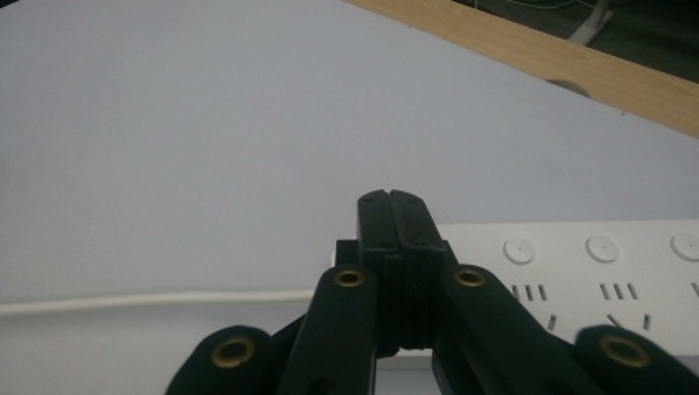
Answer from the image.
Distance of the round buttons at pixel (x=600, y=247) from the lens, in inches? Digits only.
7.1
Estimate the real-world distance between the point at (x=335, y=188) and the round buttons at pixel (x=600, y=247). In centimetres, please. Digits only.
15.6
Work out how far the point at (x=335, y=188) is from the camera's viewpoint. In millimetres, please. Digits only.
248
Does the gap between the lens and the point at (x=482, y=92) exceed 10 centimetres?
yes
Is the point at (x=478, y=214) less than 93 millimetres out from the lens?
no
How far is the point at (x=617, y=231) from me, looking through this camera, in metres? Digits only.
0.186
